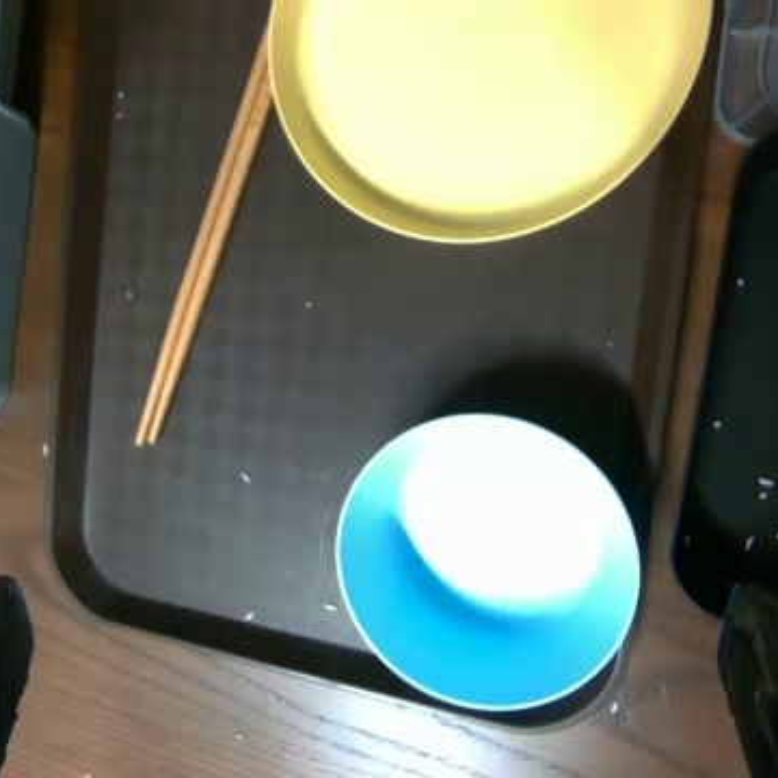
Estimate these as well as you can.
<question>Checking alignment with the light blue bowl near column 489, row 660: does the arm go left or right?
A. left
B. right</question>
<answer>B.</answer>
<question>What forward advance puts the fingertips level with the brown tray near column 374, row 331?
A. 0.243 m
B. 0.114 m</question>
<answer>A.</answer>
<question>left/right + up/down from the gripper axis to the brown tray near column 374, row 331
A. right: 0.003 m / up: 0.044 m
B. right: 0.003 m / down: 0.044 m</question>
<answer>B.</answer>
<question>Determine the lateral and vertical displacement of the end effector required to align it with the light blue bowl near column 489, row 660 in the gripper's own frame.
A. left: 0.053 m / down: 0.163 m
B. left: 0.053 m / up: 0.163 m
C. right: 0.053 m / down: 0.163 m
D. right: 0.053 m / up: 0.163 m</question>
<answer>C.</answer>
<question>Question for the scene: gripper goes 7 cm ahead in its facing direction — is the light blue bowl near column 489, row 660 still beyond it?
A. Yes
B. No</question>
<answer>A.</answer>
